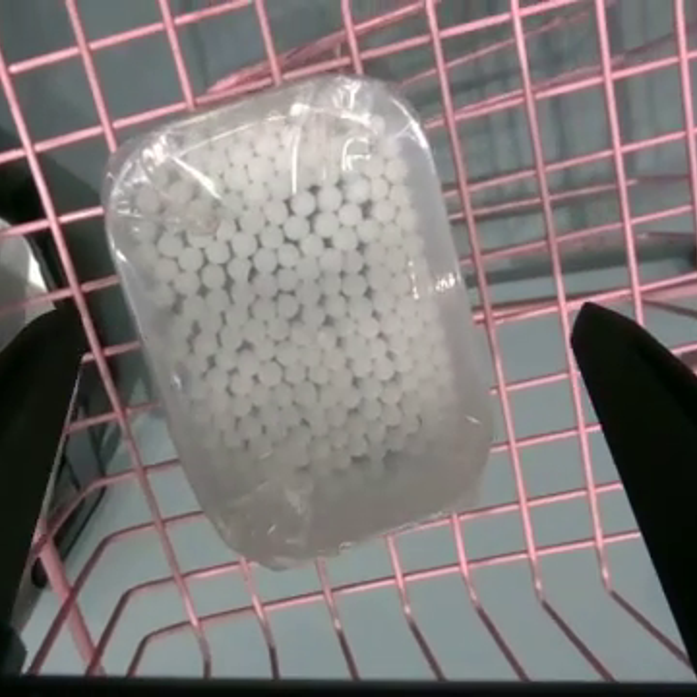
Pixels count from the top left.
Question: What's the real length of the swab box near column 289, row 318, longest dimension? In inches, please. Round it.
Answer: Best guess, 4 inches.

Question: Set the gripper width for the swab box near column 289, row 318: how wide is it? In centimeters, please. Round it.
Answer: It measures about 6 centimeters.

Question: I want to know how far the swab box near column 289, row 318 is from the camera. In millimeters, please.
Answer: Around 123 millimeters.

